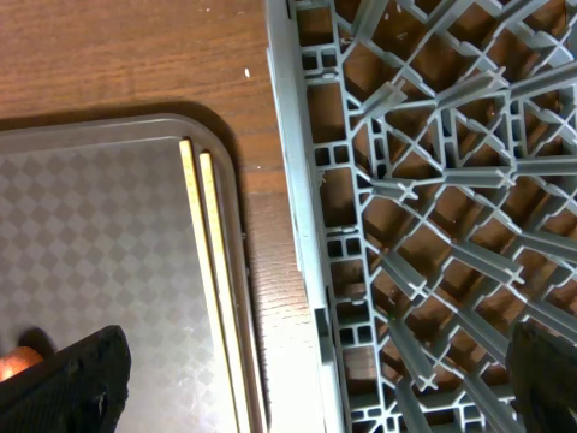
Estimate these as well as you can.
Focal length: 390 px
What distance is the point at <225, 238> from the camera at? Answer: Close to 30 cm.
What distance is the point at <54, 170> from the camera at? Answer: Close to 30 cm.
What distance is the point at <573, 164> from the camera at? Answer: Close to 24 cm.
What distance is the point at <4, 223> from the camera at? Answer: Close to 30 cm.
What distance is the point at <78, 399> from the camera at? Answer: Close to 8 cm.
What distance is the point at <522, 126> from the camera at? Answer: Close to 27 cm.
